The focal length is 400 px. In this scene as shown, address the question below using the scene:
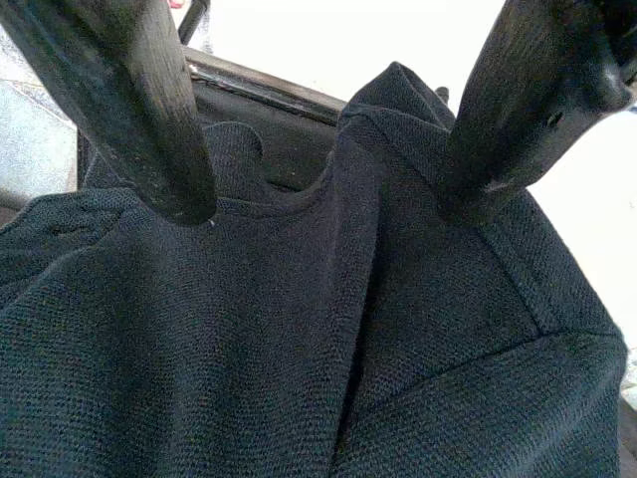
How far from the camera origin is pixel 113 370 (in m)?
0.08

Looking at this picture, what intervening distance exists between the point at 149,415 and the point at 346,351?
4.2cm

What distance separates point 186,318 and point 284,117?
0.20 m

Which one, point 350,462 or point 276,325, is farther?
point 276,325

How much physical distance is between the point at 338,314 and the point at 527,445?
0.04 meters

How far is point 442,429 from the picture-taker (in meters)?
0.07

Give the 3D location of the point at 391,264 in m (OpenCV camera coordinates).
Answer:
(0.020, 0.006, 0.105)

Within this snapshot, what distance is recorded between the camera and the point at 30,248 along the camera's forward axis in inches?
4.79

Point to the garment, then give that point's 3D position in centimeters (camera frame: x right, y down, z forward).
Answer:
(300, 340), at (-0.4, 2.2, 9.0)

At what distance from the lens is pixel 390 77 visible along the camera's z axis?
180 mm

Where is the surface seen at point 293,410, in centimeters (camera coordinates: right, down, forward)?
(-0.5, 3.3, 7.7)

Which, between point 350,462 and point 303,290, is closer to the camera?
point 350,462

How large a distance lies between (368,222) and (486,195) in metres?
0.04

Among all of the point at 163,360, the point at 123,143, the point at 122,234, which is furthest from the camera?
the point at 122,234

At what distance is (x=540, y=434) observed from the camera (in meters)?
0.07

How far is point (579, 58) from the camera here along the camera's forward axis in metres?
0.06

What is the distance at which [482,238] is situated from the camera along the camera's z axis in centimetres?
10.5

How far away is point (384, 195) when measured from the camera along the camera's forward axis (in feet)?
0.41
